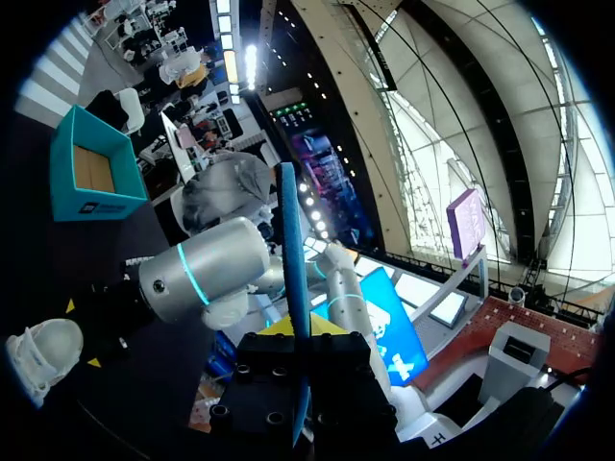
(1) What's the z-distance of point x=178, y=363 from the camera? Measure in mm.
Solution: 472 millimeters
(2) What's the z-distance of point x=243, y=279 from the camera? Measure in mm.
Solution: 259 millimeters
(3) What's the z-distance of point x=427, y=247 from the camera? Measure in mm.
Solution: 4961 millimeters
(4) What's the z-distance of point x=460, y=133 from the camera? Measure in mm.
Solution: 3000 millimeters
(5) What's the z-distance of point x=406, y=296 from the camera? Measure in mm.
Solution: 3138 millimeters
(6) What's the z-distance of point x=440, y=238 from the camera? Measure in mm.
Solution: 4494 millimeters
